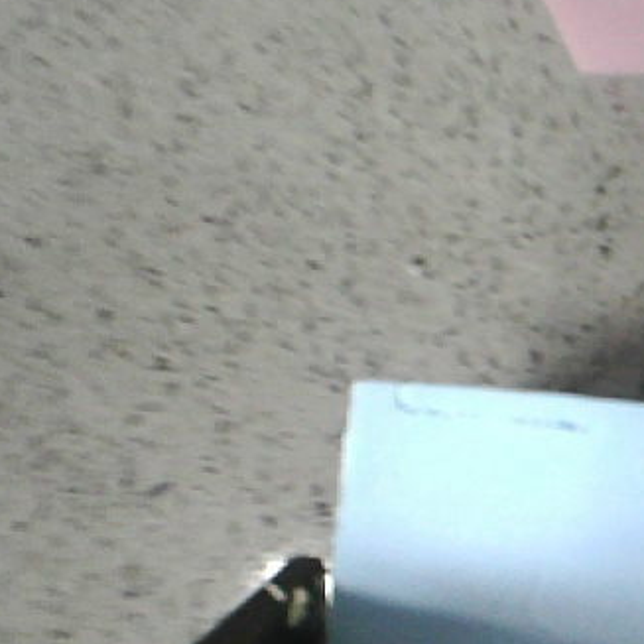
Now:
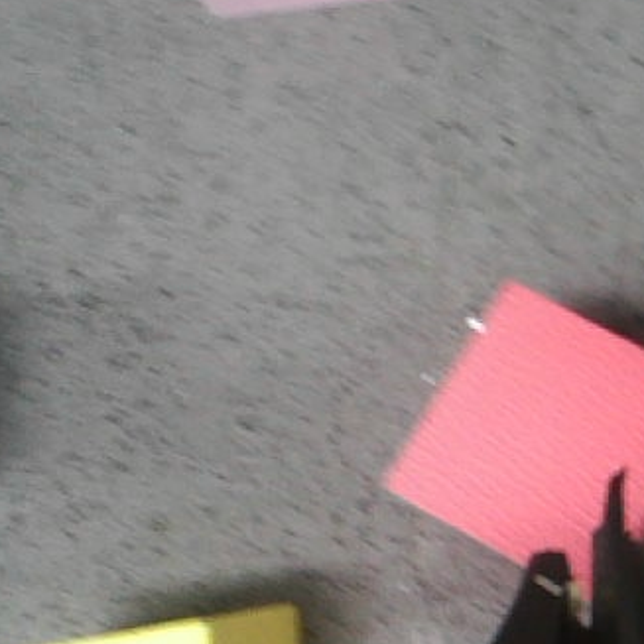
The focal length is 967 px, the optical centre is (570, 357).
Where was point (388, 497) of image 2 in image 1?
out of view
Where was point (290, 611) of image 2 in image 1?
out of view
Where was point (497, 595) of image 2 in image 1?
out of view
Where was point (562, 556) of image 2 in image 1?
on the gripper
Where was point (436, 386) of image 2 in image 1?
out of view
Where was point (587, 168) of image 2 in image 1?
out of view
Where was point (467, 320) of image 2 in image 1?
out of view
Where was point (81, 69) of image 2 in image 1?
[361, 150]
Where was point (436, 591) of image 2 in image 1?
out of view
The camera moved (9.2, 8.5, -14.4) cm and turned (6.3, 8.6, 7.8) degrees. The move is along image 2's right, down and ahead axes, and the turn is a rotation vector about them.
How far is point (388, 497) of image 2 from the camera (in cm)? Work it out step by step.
Match in image 1: out of view, so can't triangulate
Depth by eye ~ 29.5 cm
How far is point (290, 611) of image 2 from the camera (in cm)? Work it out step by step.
Match in image 1: out of view, so can't triangulate
Depth by eye ~ 28.2 cm
